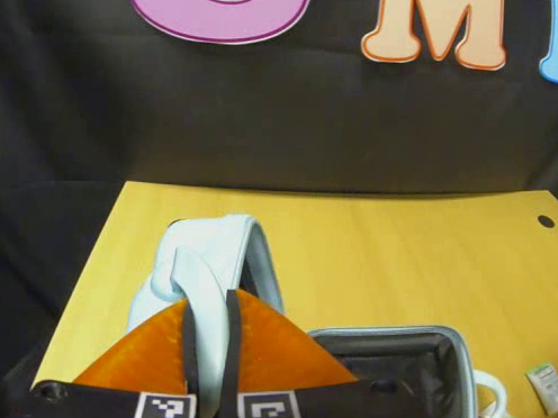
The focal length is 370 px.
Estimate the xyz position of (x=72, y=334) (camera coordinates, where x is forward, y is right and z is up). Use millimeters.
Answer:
(382, -248, -196)

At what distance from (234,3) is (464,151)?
55.2 centimetres

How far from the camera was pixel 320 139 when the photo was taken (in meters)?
0.617

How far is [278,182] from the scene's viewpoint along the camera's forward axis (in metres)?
0.682

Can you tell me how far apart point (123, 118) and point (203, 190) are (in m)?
0.213

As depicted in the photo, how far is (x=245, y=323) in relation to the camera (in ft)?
0.395

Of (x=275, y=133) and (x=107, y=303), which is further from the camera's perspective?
(x=275, y=133)

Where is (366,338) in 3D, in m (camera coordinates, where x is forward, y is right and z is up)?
(0.391, 0.105, -0.174)

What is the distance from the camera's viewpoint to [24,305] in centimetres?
71.6

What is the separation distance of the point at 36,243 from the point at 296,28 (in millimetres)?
732

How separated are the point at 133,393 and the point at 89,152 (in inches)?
24.87

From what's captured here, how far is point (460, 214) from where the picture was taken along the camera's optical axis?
0.707 meters

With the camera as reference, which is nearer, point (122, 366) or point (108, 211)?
point (122, 366)

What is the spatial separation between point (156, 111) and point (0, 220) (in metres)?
0.455

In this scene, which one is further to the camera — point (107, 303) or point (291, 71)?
point (291, 71)

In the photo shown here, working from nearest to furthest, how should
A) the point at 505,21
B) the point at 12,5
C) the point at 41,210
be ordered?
1. the point at 12,5
2. the point at 505,21
3. the point at 41,210

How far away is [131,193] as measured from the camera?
625 millimetres

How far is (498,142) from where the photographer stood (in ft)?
2.229

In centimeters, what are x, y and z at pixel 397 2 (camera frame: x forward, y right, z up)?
(45.3, 20.2, 34.6)

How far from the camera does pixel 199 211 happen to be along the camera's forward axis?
0.618 meters

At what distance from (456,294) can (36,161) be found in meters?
0.796

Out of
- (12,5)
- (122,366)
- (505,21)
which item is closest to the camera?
(122,366)

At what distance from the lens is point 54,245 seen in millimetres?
702
